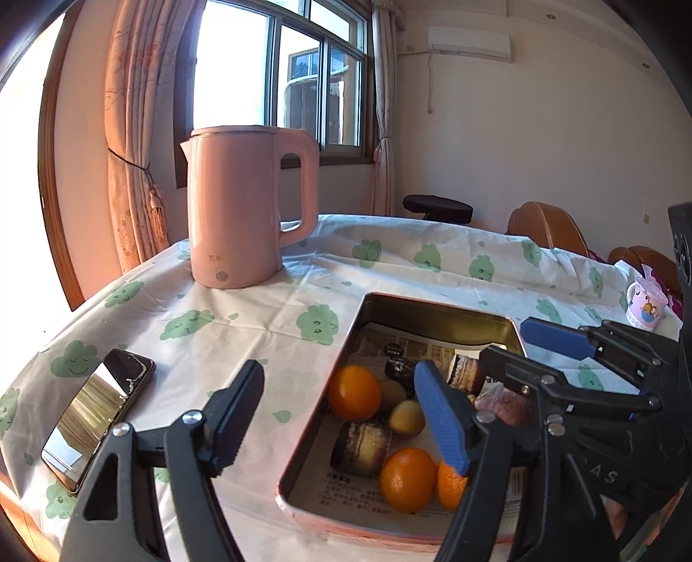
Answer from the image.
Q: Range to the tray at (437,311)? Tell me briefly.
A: Roughly 24.0cm.
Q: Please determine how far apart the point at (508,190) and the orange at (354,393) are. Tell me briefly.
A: About 256.9cm apart.
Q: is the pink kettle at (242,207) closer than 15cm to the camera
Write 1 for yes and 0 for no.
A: 0
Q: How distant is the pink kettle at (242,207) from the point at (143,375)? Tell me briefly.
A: 22.5cm or so.
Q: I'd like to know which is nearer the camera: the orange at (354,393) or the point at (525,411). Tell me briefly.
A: The point at (525,411) is nearer.
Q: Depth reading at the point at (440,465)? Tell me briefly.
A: The point at (440,465) sits about 11.8cm away.
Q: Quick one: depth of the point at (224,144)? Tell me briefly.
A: I'd estimate 25.3cm.
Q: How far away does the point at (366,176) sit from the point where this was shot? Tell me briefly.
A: I'd say 214.6cm.
